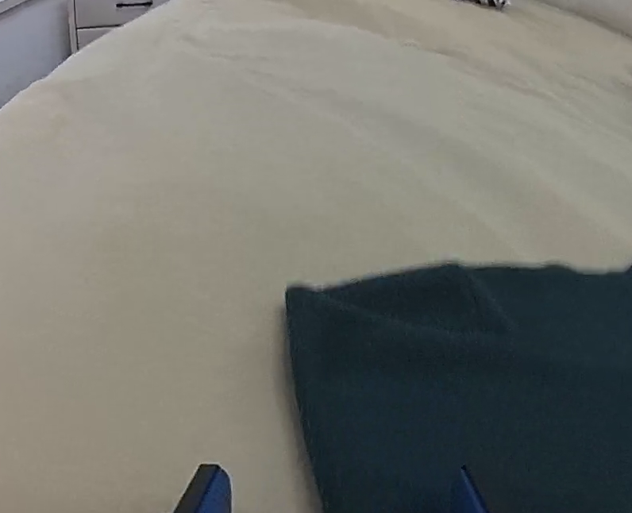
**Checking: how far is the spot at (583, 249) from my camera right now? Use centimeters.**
roughly 26.1 cm

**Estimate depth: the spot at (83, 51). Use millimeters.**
roughly 428 mm

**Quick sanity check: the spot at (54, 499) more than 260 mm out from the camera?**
no

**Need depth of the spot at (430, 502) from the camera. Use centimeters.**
roughly 13.1 cm

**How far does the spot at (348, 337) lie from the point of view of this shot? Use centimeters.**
roughly 17.7 cm

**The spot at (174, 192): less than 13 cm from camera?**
no

